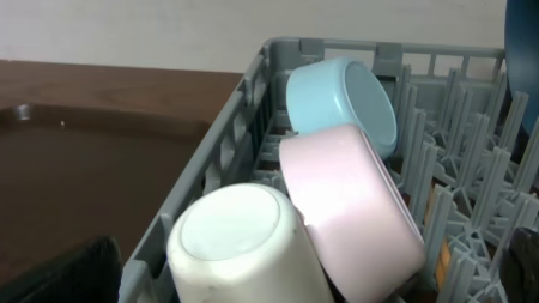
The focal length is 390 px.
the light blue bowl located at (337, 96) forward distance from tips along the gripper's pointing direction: 22.6cm
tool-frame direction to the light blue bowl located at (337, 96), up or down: down
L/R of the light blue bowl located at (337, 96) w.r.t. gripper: right
